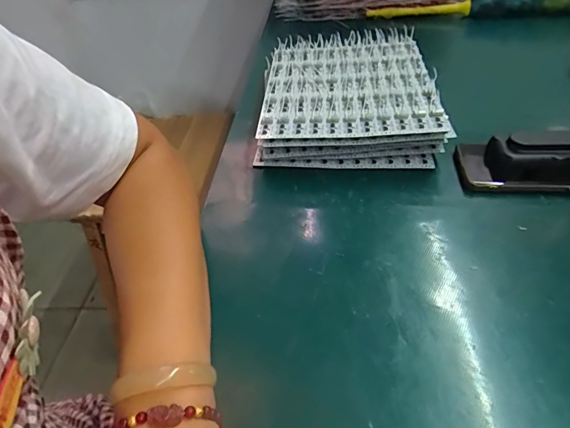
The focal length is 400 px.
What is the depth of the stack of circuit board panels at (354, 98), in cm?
52.6
